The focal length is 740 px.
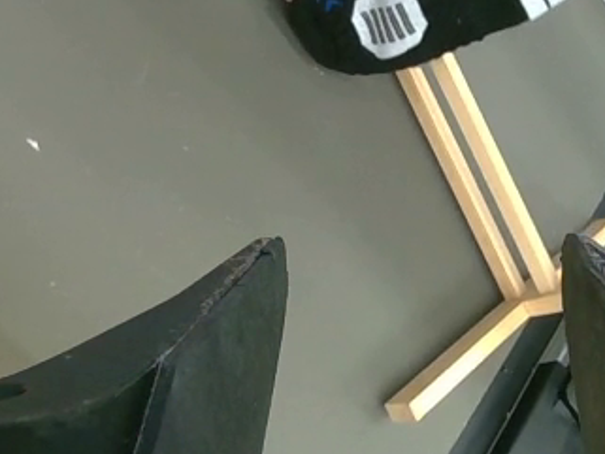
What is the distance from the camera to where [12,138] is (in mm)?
379

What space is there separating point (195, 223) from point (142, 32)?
112mm

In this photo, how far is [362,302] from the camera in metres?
0.464

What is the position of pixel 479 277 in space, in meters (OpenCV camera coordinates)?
(0.126, 0.036, 0.518)

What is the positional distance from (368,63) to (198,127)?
111 mm

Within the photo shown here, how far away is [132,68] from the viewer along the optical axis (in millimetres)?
417

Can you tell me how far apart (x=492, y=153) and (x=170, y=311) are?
40.6 centimetres

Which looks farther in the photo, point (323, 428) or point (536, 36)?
point (536, 36)

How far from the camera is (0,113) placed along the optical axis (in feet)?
1.243

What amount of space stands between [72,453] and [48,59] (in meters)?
0.362

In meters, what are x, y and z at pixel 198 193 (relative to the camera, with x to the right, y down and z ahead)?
(-0.056, -0.020, 0.423)

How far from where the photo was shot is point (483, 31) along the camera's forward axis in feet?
1.319

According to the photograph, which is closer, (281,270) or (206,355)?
(206,355)

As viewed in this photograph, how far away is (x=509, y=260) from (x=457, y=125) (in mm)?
106

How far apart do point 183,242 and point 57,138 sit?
8.3cm

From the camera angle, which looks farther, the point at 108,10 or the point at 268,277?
the point at 108,10

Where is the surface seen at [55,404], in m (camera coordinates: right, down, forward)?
(-0.023, 0.016, 0.075)

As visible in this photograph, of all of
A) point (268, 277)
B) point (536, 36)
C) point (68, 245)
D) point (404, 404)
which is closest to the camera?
point (268, 277)

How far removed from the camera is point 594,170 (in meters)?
0.615

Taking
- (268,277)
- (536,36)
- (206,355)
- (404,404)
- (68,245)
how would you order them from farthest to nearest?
(536,36) → (404,404) → (68,245) → (268,277) → (206,355)

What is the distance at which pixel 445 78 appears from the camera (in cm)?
47.9

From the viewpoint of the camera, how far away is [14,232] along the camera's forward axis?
37.2 centimetres

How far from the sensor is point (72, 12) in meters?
0.406
